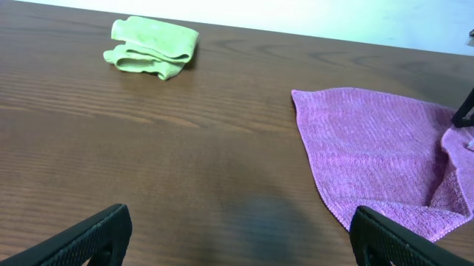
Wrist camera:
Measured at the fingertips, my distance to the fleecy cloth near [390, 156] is 29.6 cm.
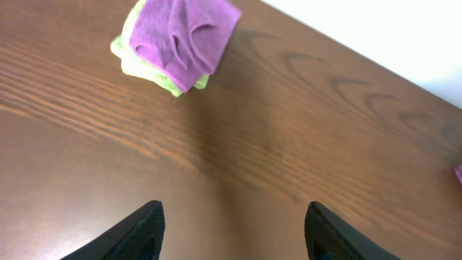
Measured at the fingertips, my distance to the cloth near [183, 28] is 25.3 cm.
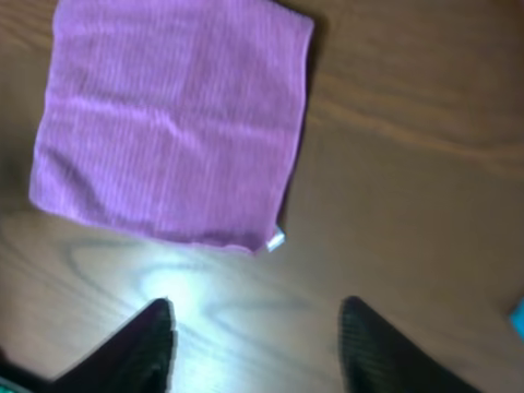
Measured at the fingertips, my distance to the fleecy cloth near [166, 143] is 32.4 cm.
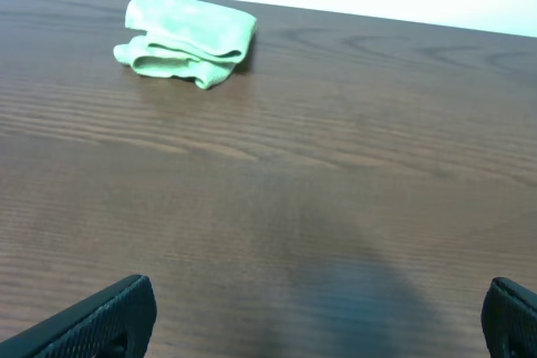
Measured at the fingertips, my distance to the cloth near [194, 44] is 34.5 cm.
